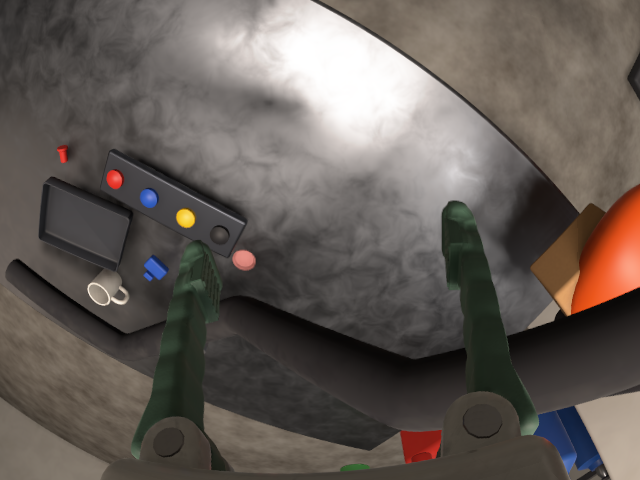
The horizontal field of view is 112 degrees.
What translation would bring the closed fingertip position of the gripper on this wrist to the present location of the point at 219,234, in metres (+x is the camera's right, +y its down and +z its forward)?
(-0.181, -0.013, 0.384)

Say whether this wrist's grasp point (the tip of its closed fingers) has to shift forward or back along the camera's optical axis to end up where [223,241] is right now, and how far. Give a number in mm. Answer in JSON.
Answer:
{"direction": "forward", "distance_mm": 394}

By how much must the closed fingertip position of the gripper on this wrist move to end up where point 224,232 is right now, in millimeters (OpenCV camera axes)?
(-172, -16, 387)

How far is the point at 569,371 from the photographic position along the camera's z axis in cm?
16.1

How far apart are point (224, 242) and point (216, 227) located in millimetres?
31

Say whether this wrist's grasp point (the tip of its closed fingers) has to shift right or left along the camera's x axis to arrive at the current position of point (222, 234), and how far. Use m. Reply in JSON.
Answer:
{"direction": "left", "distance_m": 0.176}

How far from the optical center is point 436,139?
0.552 metres

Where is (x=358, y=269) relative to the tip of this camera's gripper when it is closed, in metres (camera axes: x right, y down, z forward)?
(0.078, 0.059, 0.507)

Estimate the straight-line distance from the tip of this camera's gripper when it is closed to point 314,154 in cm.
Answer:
42.2

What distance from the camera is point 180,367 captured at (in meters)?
0.097

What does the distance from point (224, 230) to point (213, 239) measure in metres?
0.028

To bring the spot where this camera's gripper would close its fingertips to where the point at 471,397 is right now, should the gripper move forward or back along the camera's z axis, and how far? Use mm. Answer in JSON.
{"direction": "back", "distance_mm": 111}

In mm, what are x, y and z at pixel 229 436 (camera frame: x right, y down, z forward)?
(-803, 1743, 2475)

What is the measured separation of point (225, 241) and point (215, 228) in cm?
3.0

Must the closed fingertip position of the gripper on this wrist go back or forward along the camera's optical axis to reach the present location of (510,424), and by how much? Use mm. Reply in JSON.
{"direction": "back", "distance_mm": 121}

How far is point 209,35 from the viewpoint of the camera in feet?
1.521

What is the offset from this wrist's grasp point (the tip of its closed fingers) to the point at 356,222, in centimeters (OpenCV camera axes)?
(6.7, -3.7, 45.6)

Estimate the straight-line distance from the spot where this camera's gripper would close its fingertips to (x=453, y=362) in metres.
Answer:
0.149

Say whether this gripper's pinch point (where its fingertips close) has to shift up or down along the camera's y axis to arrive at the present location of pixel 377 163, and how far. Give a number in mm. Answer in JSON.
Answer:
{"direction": "up", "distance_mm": 142}

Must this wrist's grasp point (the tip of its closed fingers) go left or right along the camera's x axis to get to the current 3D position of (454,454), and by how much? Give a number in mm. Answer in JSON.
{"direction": "right", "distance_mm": 22}
